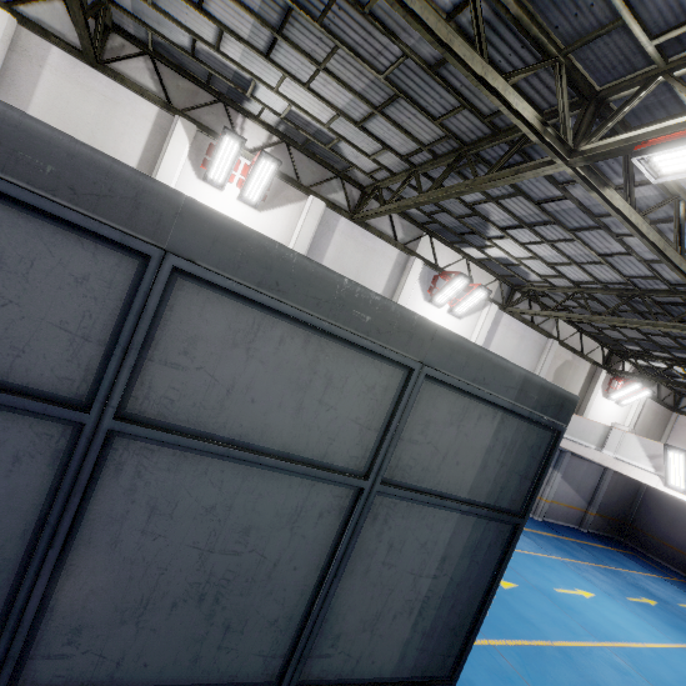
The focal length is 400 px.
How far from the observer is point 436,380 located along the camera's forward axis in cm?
334

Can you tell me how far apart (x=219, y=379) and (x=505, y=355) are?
1620cm

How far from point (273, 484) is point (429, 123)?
8.44m

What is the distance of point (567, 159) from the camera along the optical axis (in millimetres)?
6209

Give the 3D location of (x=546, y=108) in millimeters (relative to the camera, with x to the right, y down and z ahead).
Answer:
(3458, -3970, 7035)

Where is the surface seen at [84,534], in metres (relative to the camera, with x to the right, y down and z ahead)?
(-1.59, 1.18, 2.39)

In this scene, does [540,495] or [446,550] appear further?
[540,495]

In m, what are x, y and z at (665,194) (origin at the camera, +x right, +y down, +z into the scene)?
(6.18, -2.83, 7.89)

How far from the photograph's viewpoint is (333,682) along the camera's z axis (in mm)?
3396

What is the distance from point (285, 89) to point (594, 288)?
11237mm

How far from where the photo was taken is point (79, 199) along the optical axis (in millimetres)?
2103

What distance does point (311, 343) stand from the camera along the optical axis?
2.82m

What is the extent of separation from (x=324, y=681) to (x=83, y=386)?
3203mm

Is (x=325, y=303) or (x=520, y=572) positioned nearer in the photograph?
(x=325, y=303)

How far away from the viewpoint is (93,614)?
248 centimetres

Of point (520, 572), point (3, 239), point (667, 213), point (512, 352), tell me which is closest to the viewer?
point (3, 239)

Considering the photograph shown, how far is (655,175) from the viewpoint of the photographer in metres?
5.29

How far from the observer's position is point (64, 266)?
2.16 m

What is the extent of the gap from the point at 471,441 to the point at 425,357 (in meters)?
1.03

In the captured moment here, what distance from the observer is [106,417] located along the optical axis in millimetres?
2300

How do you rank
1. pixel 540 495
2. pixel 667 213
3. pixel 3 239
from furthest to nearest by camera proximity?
1. pixel 540 495
2. pixel 667 213
3. pixel 3 239

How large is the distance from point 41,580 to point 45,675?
720 mm

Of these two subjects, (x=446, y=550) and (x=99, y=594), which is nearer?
(x=99, y=594)
